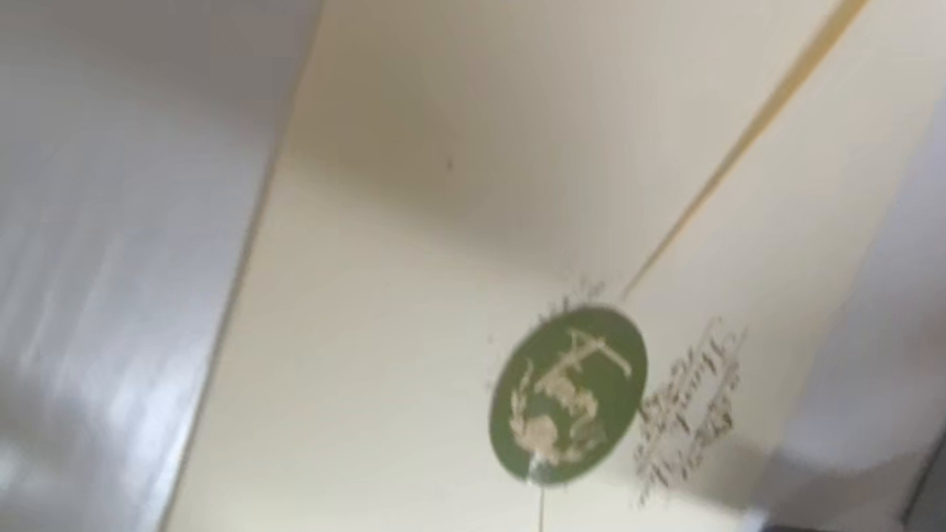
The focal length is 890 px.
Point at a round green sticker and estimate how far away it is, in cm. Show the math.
Location: (572, 381)
Opposite edges: (519, 477), (616, 312)
Span in pixels = sqrt((616 - 519)^2 + (477 - 312)^2) = 191 px
Actual span ≈ 3.0 cm
Distance from the camera = focal length * actual span / span in pixels = 890 * 3.0 / 191 = 14.0 cm
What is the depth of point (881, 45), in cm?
14.9
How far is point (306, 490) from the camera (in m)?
0.127
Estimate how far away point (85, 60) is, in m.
0.094
